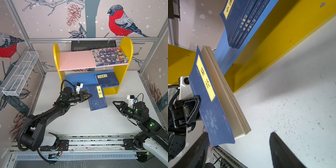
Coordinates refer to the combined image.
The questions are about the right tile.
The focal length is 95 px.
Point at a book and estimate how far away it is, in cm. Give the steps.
Position in the image: (210, 101)
Edges: (194, 62), (234, 143)
Size in the image = √((234 - 194)² + (143 - 62)²) = 90 px
Physical size ≈ 19.1 cm
Depth = focal length · physical size / size in the image = 95 · 19.1 / 90 = 20.2 cm
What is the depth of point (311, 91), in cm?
21.7
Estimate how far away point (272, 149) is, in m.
0.09
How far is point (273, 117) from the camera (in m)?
0.30
